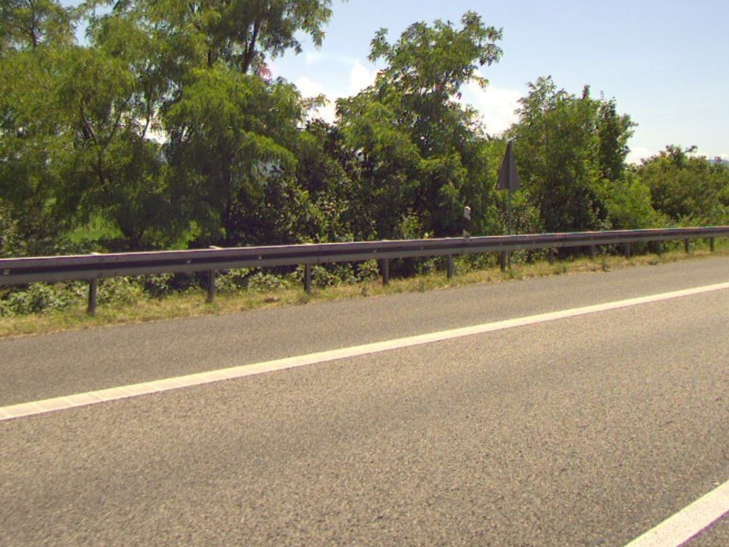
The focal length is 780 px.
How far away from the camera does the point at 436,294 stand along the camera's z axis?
41.8 ft

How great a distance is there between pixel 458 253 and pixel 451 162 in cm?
255

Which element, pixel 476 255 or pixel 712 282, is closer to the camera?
pixel 712 282

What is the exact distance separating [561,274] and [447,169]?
13.5 ft

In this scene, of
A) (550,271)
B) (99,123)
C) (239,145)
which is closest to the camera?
(239,145)

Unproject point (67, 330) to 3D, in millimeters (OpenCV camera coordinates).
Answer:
(-3371, 637, 8567)

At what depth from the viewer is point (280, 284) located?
47.5 feet

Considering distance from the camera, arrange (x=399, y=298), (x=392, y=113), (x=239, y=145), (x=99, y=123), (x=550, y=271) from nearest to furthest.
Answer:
(x=399, y=298) < (x=239, y=145) < (x=550, y=271) < (x=99, y=123) < (x=392, y=113)

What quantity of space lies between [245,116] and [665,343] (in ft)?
34.4

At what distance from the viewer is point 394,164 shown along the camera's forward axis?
19.7m

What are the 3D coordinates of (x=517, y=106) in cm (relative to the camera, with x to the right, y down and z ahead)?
(487, -518, 2578)

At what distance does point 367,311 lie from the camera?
10.7 m

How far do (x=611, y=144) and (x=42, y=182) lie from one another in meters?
19.3

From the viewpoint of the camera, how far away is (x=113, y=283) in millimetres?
11658

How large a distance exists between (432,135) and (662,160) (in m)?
23.4

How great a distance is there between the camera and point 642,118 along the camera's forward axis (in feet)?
110

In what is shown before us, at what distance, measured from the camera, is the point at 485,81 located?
23.3 metres

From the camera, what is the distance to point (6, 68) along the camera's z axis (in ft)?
46.6

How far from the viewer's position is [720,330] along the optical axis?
969 cm

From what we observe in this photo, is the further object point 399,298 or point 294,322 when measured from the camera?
point 399,298

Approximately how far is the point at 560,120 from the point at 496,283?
38.7 feet

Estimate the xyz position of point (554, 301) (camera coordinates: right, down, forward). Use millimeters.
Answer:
(2739, 369, 12097)
